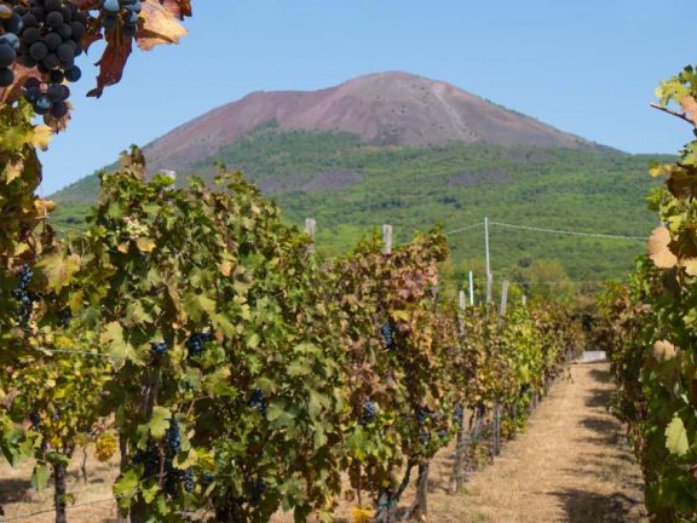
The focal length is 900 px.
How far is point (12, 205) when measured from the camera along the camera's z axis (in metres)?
3.06

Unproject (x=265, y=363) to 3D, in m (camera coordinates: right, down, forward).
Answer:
(-0.64, 0.79, 6.93)

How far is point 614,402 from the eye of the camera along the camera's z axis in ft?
52.9

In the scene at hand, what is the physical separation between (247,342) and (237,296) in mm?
529

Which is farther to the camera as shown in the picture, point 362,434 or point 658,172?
point 362,434

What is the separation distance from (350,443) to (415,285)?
6.92 ft

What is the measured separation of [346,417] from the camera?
332 inches

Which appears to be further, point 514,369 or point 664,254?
point 514,369

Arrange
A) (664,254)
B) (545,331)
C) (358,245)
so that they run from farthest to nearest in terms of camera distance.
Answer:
(545,331) > (358,245) > (664,254)

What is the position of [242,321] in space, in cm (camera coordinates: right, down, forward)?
(-81, 46, 689)

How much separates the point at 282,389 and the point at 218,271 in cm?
126

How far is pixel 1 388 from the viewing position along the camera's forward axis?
26.7ft

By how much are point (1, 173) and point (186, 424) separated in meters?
2.97

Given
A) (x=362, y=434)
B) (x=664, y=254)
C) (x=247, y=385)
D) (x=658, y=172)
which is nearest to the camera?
(x=664, y=254)

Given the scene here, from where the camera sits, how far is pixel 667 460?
17.5 ft

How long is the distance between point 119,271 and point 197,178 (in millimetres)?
1553

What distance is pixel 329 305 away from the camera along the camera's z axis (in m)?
8.32

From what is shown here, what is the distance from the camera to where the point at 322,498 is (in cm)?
743

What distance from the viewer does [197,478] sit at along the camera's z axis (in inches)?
252

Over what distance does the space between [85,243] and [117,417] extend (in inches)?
43.6

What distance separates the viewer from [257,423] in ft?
22.2

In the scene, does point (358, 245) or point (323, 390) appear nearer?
point (323, 390)

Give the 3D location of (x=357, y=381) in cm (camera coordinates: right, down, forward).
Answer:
(8, 112, 843)
